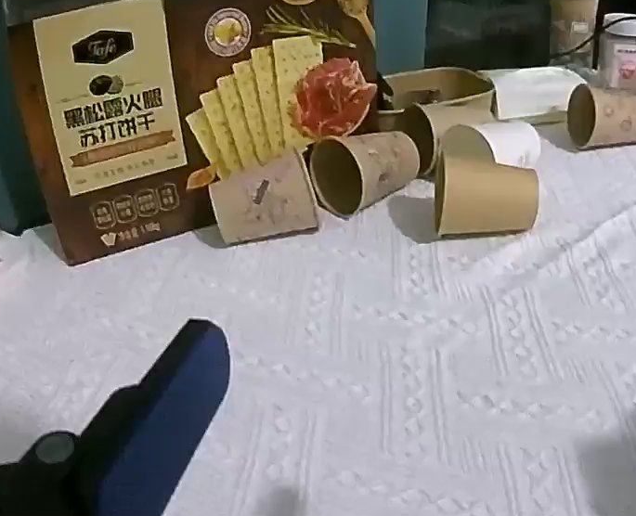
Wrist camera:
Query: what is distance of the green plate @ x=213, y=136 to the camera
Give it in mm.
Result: Not found.
Query: Locate a white tablecloth and estimate the distance from the camera (mm).
Result: x=461, y=366, 356 millimetres
Query: For this image, determine the depth of the white cup @ x=508, y=143. Give it in mm.
Result: 492
Query: Distance of the cracker box @ x=192, y=96 from the lens in mm?
Result: 468
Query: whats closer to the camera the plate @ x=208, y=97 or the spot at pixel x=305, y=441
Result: Not in the image.
